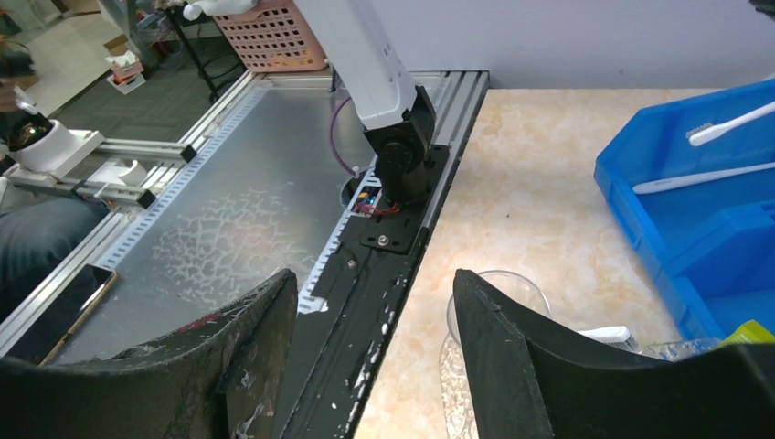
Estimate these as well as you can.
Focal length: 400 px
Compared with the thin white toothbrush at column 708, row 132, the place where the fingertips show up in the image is lower.
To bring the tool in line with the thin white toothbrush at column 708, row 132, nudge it right.
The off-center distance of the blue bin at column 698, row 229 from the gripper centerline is 26.2cm right.
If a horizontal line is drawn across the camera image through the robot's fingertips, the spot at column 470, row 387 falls below it.
